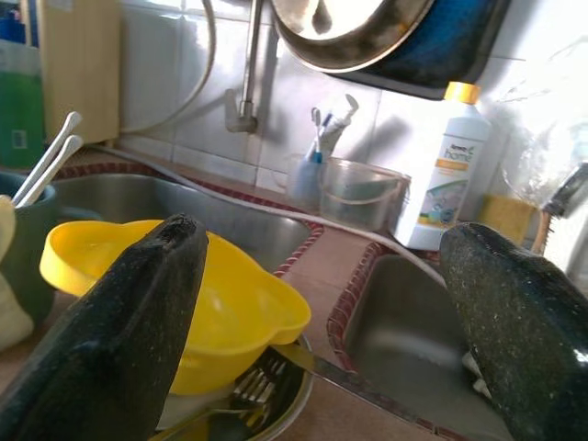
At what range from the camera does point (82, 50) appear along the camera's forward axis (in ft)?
1.987

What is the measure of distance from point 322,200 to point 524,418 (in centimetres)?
46.8

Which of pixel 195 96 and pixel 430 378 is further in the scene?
pixel 195 96

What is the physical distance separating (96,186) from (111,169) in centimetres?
4.2

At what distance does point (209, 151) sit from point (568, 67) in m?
0.565

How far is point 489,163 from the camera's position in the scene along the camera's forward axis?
21.24 inches

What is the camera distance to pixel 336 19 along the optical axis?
49.3 cm

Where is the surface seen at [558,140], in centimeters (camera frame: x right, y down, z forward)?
(32.3, -9.1, 45.4)

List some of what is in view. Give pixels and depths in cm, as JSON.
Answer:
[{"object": "metal plate", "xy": [275, 401], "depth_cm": 19.8}]

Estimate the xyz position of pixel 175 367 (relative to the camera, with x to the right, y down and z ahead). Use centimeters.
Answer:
(-2.6, 3.4, 8.1)

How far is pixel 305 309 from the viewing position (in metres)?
0.232

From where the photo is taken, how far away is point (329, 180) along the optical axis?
512 millimetres

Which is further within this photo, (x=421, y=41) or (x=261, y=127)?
(x=261, y=127)

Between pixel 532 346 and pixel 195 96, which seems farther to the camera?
pixel 195 96

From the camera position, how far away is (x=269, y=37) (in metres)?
0.607

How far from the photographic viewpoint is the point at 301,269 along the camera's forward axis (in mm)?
400

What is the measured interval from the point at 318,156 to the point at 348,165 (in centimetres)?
8.1

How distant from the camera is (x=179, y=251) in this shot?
78mm
